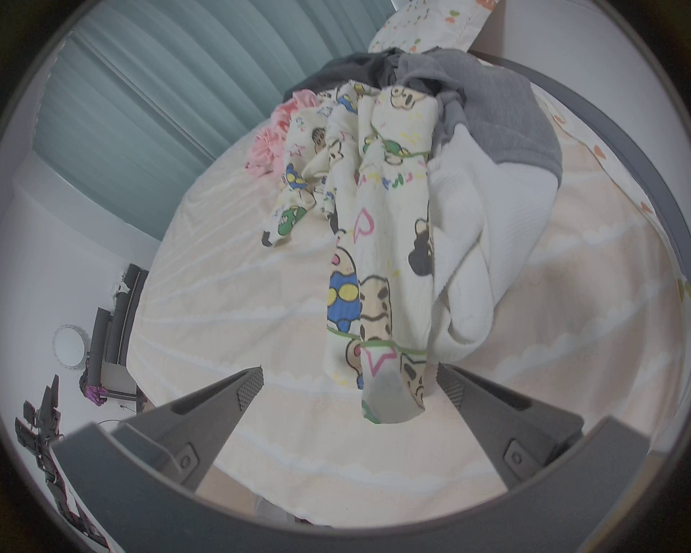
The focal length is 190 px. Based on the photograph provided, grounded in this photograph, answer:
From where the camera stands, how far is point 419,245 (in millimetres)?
115

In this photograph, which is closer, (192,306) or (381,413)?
(381,413)

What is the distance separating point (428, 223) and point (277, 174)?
364mm

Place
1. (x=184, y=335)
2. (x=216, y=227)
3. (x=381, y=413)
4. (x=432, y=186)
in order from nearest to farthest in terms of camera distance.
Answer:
(x=381, y=413), (x=432, y=186), (x=184, y=335), (x=216, y=227)

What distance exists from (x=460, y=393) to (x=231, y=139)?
70.22 inches

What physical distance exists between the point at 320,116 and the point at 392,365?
1.097 ft

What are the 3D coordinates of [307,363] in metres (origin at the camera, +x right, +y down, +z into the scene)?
(-0.036, 0.085, 0.171)

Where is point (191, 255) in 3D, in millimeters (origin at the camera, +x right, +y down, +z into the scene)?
(-445, -62, 447)

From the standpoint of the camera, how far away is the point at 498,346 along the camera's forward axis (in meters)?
0.107

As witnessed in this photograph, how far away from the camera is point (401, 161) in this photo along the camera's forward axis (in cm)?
13.9

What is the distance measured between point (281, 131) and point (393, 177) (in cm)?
27.4

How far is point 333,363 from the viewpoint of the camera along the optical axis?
132mm

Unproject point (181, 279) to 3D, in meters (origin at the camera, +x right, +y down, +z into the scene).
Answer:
(-0.467, 0.010, 0.427)

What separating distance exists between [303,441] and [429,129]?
325 mm

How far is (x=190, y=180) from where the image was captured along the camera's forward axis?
1.281 metres

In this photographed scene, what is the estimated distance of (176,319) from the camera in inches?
14.28

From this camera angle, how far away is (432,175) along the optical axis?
0.136 meters

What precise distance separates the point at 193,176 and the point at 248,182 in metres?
1.507

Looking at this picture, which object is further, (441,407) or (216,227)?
(216,227)

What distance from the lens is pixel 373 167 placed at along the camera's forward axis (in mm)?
136

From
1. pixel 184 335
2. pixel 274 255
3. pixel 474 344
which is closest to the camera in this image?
pixel 474 344

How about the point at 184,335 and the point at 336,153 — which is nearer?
the point at 336,153

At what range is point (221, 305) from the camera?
275 mm
